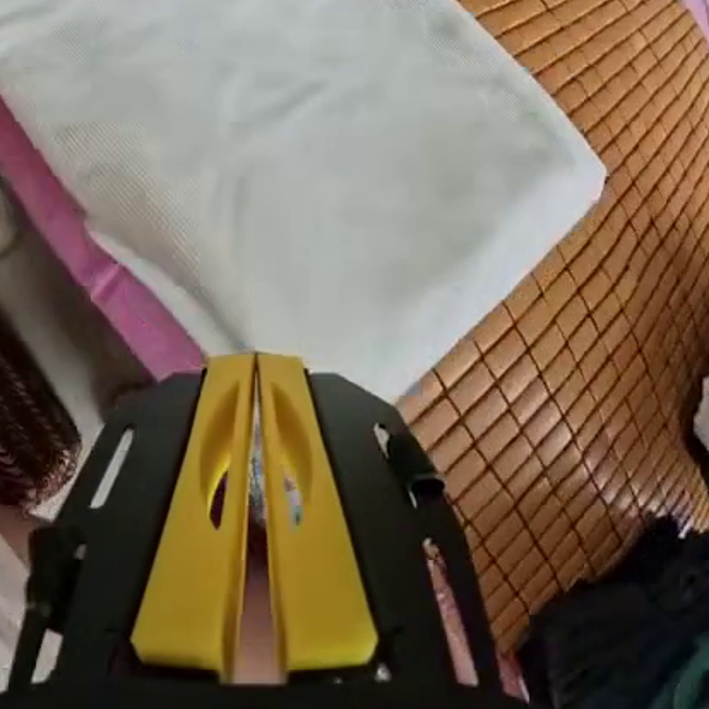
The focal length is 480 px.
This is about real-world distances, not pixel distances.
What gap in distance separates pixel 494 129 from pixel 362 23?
4.59 inches

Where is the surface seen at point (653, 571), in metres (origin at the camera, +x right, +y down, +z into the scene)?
(0.337, 0.229, 0.446)

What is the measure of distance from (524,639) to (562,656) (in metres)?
0.05

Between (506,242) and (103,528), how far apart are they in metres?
0.29

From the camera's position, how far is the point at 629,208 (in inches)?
19.41

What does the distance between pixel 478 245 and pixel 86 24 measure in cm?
29.9

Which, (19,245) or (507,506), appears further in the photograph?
(19,245)

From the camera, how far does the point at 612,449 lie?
1.573 feet

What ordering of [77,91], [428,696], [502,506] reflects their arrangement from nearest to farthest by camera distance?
[428,696], [77,91], [502,506]

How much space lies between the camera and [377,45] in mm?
292

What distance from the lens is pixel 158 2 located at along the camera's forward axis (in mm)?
257

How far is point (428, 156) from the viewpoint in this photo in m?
0.30

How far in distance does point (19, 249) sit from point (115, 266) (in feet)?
2.31

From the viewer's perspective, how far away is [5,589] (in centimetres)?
23.2

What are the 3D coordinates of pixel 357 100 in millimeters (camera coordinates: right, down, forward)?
(7, -168, 294)

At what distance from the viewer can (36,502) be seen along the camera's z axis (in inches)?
18.77

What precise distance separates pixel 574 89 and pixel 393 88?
297 millimetres

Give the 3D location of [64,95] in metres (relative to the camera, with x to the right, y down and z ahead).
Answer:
(-0.179, -0.171, 0.241)

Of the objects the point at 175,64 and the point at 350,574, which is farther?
the point at 175,64

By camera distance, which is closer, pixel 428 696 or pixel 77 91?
pixel 428 696

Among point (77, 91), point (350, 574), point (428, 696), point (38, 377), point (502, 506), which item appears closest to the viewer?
point (428, 696)

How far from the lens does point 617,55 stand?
49.9 centimetres

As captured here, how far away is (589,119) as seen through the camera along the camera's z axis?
468mm
